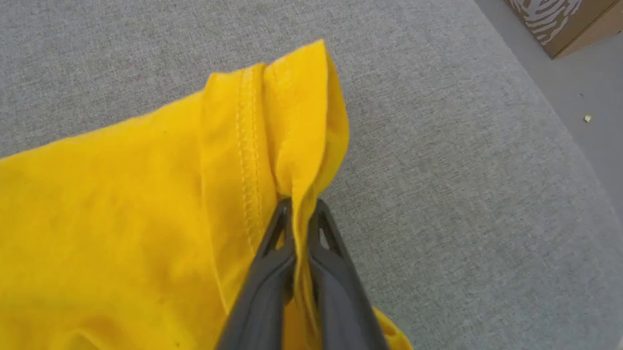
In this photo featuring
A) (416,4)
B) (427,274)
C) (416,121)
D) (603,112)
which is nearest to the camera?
(427,274)

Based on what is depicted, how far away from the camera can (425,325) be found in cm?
14.2

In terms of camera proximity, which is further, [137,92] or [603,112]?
[603,112]

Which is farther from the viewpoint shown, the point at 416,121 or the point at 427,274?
the point at 416,121

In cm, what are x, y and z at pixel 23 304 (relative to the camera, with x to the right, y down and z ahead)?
(-10.5, 4.7, 11.1)

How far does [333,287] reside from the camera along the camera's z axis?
6.9 centimetres

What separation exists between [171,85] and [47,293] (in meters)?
0.101

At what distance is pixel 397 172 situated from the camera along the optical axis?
0.157 metres

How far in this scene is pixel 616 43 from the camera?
63.7 cm

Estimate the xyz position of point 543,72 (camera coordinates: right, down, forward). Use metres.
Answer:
(0.441, -0.195, 0.607)

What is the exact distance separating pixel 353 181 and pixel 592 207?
0.427ft

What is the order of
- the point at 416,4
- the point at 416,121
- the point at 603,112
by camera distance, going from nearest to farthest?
the point at 416,121
the point at 416,4
the point at 603,112

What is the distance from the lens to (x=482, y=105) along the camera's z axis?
177 mm

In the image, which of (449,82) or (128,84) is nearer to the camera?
(128,84)

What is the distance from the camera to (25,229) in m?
0.113

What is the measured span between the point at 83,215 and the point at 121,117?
5.4 centimetres

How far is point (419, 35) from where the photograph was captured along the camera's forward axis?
0.188 meters

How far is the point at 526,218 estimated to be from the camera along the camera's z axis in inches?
6.34

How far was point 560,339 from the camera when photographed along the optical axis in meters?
0.149

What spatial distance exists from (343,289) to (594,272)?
0.164 metres

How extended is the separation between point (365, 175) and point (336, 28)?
0.088m

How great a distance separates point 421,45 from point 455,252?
0.382 ft

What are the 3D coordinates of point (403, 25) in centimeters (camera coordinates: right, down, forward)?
(5.4, -8.9, 18.9)
